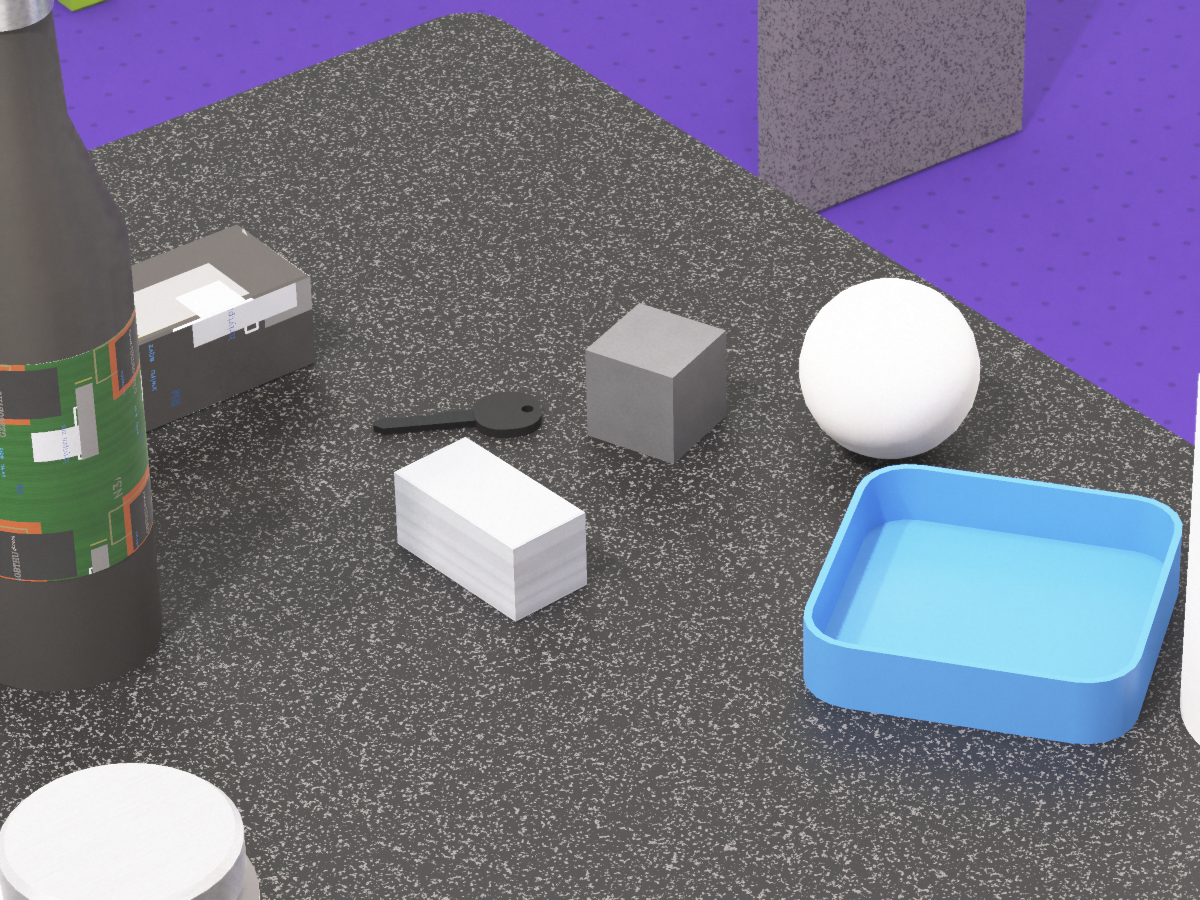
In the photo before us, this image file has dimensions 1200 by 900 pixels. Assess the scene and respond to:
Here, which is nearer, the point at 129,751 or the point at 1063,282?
the point at 129,751

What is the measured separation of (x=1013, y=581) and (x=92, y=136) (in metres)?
1.542

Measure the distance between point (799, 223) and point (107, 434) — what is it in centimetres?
33.8

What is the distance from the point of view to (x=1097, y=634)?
1.430 m

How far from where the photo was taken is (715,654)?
143.1cm

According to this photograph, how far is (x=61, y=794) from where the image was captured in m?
1.188

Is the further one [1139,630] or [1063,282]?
[1063,282]

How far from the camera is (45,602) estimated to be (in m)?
1.404

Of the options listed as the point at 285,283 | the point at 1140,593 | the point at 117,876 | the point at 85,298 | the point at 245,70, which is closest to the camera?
the point at 117,876

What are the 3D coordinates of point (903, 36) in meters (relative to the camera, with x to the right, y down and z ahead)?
(0.177, -0.241, 2.794)

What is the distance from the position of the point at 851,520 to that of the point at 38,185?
0.902 ft

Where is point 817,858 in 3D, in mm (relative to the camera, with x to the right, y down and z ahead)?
(61, 115, 1349)

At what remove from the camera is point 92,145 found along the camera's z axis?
2.906m

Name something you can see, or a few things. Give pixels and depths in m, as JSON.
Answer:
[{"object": "cube", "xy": [656, 383], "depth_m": 1.503}, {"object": "key", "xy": [484, 417], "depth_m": 1.535}]

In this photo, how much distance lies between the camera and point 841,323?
4.883ft

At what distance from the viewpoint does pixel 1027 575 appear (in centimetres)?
145.6

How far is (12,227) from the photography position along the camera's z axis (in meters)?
1.341

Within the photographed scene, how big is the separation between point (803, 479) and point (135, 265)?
23.1 cm
